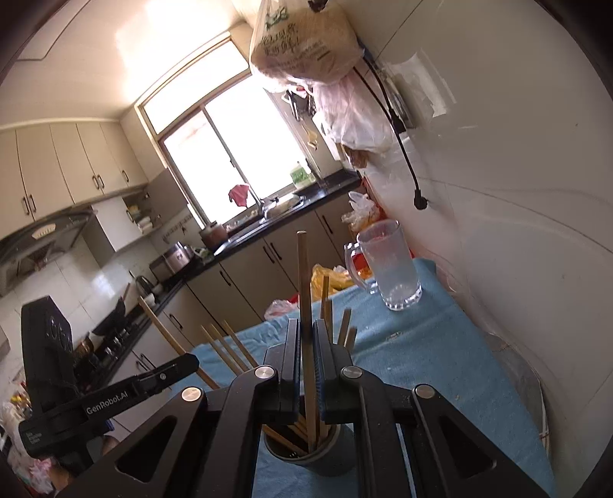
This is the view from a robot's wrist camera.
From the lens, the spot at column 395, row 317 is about 39 cm away.
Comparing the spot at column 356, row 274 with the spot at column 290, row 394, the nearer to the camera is the spot at column 290, row 394.
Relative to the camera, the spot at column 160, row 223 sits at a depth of 197 cm.
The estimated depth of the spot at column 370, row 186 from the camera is 115 cm.
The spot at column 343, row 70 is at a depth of 36 cm.
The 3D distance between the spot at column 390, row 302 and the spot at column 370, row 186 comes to 90 cm.
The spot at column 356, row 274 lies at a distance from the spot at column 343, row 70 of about 43 cm.
